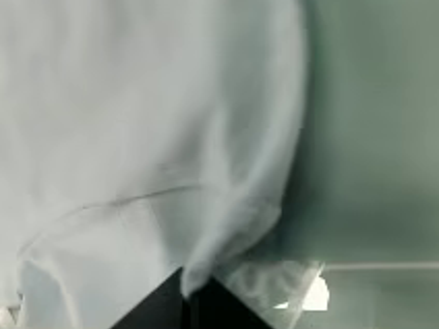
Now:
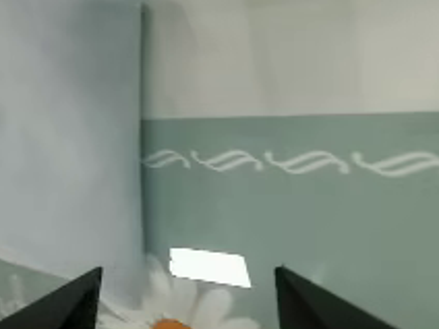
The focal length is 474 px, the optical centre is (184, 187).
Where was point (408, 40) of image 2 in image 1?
out of view
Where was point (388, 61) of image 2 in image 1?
out of view
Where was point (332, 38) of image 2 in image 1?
out of view
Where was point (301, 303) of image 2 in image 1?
on the gripper
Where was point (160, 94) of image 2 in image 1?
out of view
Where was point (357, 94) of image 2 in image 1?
out of view
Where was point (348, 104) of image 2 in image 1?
out of view
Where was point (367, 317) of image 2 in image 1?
on the gripper
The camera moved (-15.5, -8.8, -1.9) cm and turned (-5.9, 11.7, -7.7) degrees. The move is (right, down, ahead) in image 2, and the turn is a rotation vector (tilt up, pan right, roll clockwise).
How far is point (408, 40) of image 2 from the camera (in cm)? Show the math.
Match in image 1: out of view, so can't triangulate
Depth ≈ 16.3 cm
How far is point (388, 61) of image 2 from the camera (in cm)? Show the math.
Match in image 1: out of view, so can't triangulate
Depth ≈ 16.8 cm
